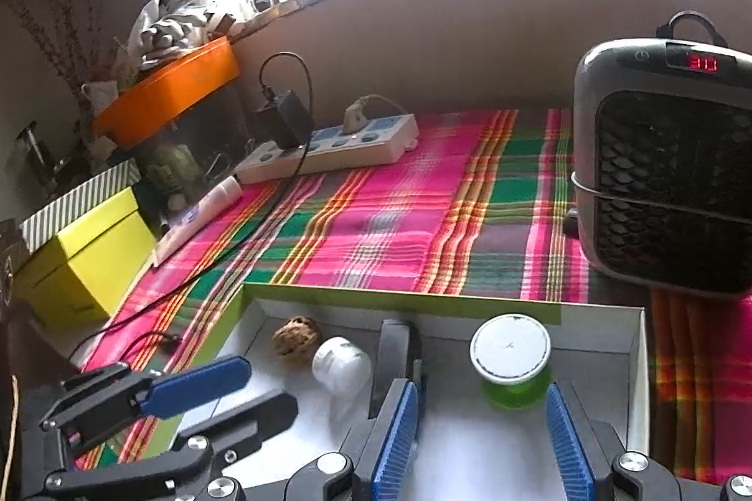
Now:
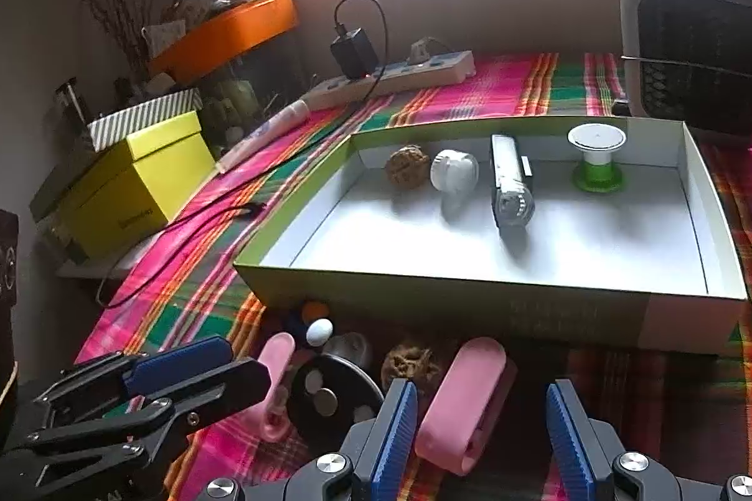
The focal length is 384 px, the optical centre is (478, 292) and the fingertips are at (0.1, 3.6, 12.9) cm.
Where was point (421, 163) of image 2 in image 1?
[308, 346]
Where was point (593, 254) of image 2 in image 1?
out of view
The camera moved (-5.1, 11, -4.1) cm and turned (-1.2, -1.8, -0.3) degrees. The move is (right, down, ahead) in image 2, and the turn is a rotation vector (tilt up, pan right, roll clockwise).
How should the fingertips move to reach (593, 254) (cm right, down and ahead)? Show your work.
Match in image 1: out of view, so can't triangulate
Depth by eye ≈ 18.4 cm
Right of the camera ≈ 5.7 cm
Down from the camera ≈ -1.9 cm
From the fingertips = (right, down, depth) - fingertips = (5.7, -1.9, 18.4) - (0.1, 3.6, 12.9) = (5.6, -5.5, 5.5) cm
Between the fingers? no
